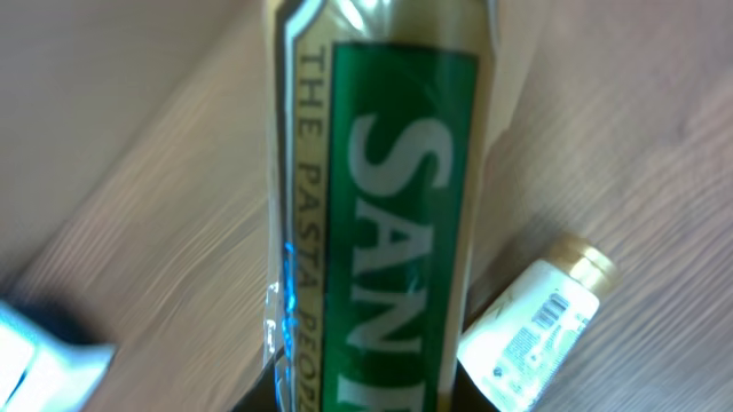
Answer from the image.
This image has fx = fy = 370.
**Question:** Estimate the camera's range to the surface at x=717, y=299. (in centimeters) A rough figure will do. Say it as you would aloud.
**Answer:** twenty-six centimetres

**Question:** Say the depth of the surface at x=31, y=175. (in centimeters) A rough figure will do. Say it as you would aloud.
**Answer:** thirty-five centimetres

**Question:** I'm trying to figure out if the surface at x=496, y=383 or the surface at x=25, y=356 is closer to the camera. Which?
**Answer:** the surface at x=496, y=383

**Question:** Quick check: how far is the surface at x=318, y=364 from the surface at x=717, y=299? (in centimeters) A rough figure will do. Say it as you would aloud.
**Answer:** thirty-three centimetres

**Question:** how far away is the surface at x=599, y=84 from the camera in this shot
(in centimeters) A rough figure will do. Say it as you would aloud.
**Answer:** twenty-nine centimetres

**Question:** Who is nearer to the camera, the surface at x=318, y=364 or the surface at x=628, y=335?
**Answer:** the surface at x=318, y=364

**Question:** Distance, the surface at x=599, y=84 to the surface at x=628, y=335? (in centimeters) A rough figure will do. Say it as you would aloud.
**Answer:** nineteen centimetres

